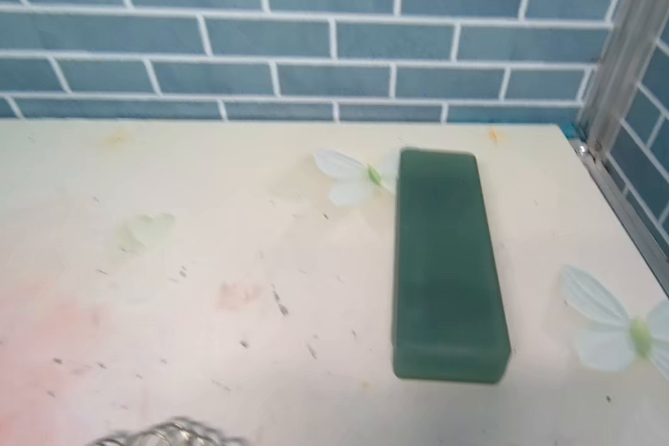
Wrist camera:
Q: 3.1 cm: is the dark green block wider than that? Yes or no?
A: Yes.
